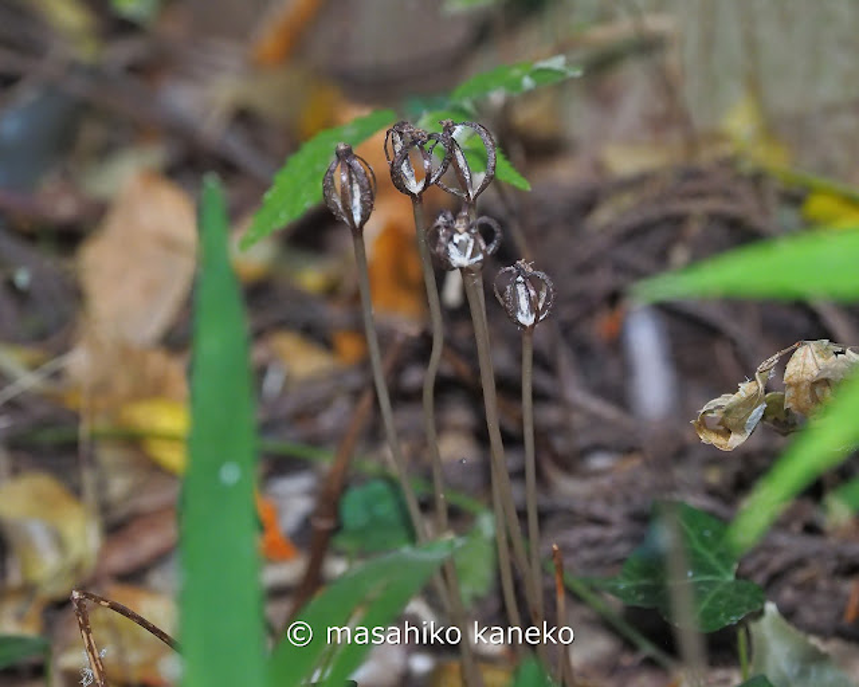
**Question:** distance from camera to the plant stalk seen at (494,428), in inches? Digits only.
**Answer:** 13.1

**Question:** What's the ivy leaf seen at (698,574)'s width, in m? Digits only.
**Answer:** 0.034

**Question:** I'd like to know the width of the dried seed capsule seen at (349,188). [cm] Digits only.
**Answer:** 1.1

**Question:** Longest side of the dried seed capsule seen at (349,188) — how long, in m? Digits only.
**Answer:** 0.019

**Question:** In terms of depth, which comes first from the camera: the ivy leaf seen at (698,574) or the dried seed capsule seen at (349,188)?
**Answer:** dried seed capsule

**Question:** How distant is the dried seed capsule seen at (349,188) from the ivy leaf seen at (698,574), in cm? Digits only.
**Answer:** 13.7

